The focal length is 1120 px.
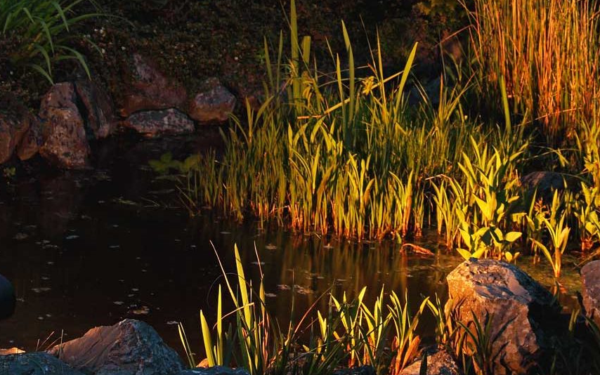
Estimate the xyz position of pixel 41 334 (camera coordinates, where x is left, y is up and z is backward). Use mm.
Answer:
(1010, -575, -4375)

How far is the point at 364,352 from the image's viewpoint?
4148 mm

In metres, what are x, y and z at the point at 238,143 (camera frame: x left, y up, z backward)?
(0.35, 0.25, -6.36)

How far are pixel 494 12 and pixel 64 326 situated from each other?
151 inches

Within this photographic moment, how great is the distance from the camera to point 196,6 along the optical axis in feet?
28.8

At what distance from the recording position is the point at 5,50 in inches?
278

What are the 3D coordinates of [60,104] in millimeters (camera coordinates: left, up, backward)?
(1552, 536, -7232)

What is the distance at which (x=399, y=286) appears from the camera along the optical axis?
5183mm

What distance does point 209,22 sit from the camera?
28.6 feet

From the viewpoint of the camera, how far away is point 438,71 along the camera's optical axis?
9224mm

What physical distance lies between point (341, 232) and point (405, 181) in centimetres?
52

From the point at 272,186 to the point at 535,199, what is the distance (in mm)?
1440

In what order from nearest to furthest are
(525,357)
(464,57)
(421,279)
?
(525,357), (421,279), (464,57)

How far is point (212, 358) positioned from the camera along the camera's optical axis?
146 inches

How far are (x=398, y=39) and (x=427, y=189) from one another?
3.28m

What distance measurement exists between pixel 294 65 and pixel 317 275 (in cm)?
155

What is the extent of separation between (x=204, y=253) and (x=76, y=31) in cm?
312

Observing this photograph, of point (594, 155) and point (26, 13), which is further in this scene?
point (26, 13)

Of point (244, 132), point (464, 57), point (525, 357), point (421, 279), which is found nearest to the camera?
point (525, 357)

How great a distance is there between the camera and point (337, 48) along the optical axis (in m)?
9.17

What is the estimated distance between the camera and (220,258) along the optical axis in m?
5.50

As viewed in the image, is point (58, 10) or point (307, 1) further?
point (307, 1)

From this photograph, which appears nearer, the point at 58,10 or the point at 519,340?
the point at 519,340
